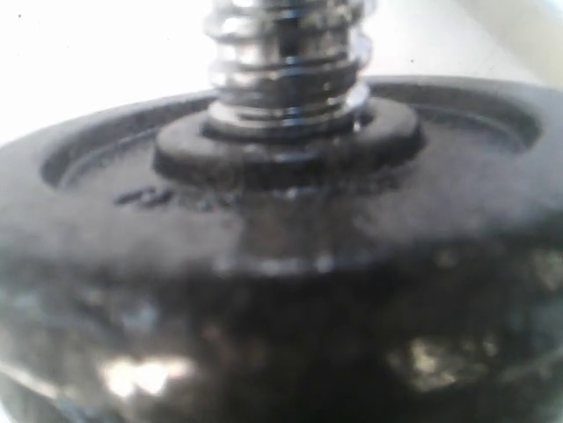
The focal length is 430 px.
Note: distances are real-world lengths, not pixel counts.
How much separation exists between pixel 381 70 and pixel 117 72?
0.092m

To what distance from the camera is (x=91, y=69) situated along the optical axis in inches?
5.61

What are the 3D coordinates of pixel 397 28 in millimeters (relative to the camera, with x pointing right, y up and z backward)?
(42, 59, -157)

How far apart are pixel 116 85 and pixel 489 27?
0.132 meters

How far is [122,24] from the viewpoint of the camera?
0.140 meters

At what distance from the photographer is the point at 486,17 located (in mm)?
156

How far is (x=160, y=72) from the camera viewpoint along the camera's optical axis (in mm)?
145

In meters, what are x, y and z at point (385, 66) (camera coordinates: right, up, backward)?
(0.039, 0.046, -0.158)

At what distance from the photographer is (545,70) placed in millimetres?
160

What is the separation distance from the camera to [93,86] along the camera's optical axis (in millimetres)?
144

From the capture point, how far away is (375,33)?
0.512 ft

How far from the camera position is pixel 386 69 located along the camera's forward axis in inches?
6.25

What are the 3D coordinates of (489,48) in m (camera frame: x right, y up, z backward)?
(0.076, 0.052, -0.158)

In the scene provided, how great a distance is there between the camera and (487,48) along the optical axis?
0.158 meters
